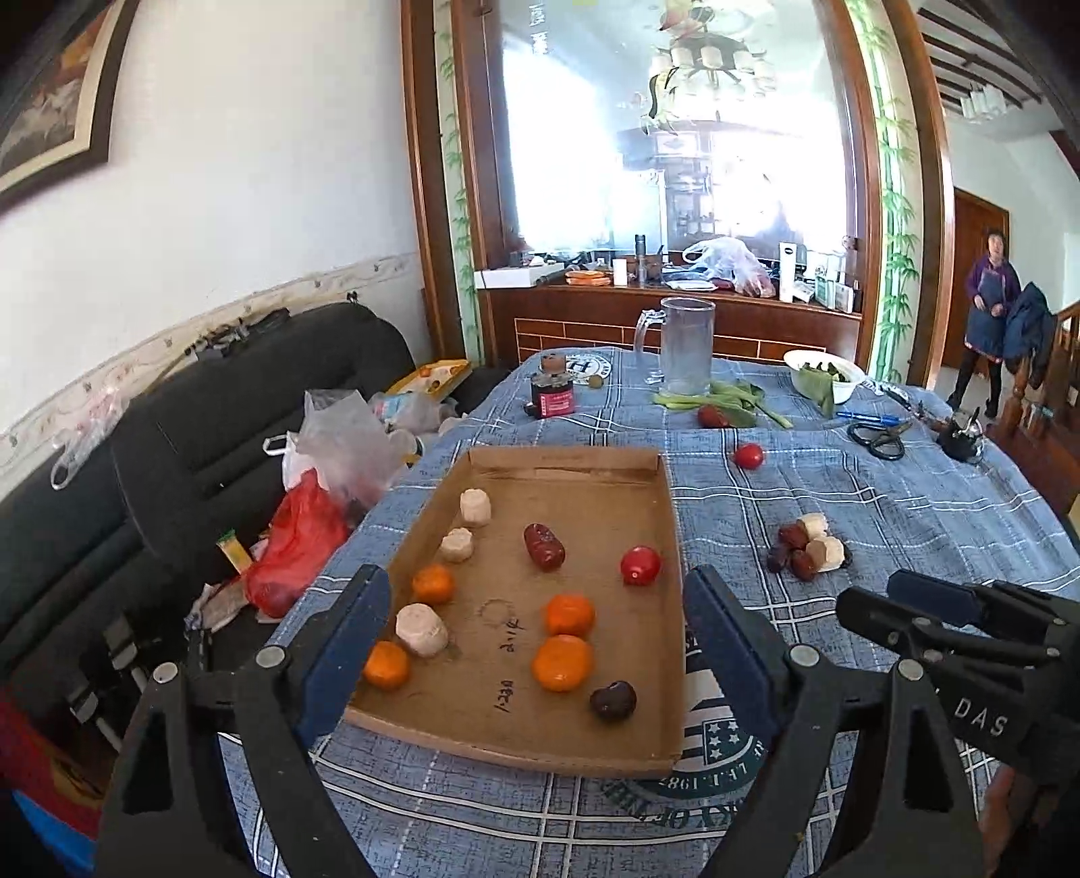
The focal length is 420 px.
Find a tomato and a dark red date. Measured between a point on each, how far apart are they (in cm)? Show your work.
Tomato: at (639, 565), depth ≈ 28.6 cm
Dark red date: at (545, 550), depth ≈ 31.0 cm
Gap across the image ≈ 6.8 cm
Depth gap = 31.0 - 28.6 = 2.4 cm
Total distance = √(gap across the image² + depth gap²) = √(6.8² + 2.4²) = 7.2 cm
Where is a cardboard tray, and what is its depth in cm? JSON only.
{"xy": [474, 702], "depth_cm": 22.1}
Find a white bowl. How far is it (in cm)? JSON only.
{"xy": [796, 358], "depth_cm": 60.3}
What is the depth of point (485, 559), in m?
0.334
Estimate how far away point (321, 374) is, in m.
1.068
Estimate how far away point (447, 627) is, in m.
0.275
